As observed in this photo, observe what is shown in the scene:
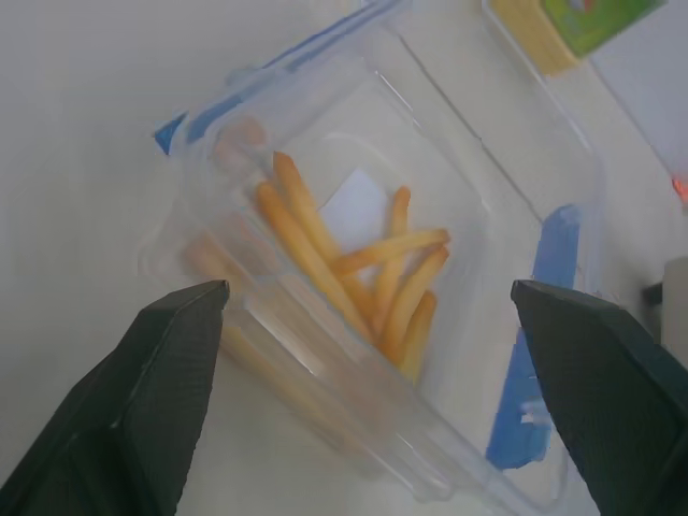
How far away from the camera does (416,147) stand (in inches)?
8.65

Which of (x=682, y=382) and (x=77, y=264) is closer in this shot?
(x=682, y=382)

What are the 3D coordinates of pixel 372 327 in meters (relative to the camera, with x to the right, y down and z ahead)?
(0.011, 0.025, 0.158)

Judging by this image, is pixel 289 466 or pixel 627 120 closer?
pixel 289 466

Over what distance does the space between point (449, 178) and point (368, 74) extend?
6.9cm

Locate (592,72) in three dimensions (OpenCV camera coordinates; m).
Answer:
(0.235, -0.178, 0.396)

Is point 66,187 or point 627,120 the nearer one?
point 66,187

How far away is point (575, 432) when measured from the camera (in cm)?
7.6

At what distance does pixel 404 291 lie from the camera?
0.172 m

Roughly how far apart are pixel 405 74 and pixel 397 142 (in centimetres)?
4.9

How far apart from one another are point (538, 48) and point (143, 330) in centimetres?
38.2

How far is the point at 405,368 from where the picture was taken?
15.9 centimetres

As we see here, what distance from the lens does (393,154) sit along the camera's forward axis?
0.208 meters

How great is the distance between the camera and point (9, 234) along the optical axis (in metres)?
0.106

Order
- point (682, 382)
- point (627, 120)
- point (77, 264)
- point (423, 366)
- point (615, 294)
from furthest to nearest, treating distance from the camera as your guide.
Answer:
point (627, 120), point (615, 294), point (423, 366), point (77, 264), point (682, 382)

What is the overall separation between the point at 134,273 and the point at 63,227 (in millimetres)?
22

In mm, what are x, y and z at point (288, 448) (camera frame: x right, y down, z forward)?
(-17, 57, 127)

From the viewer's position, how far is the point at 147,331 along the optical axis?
0.068 m

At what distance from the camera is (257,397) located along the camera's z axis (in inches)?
4.92

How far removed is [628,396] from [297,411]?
0.092 m

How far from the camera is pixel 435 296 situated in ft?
0.609

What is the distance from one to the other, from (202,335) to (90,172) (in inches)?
2.82

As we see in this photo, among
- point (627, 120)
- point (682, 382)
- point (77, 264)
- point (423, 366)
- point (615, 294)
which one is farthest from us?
point (627, 120)
